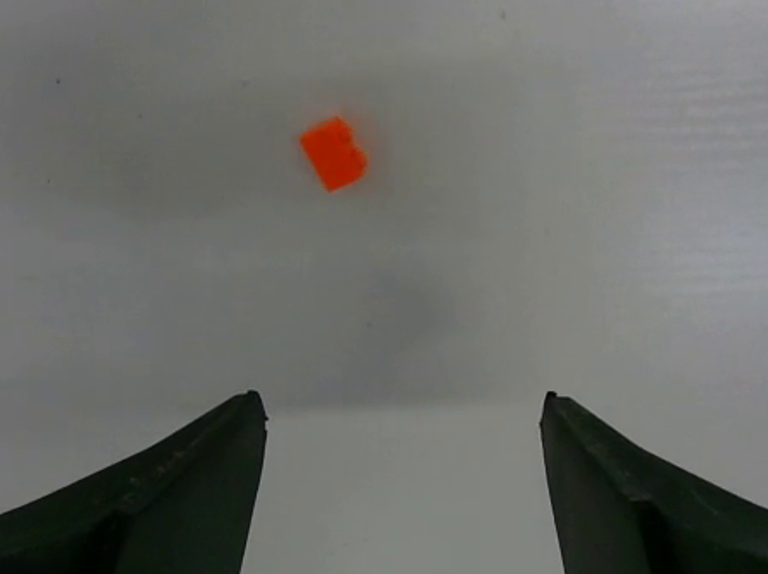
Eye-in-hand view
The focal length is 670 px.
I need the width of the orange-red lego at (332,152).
around 1.4 cm
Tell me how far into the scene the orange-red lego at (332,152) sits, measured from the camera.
around 17.3 cm
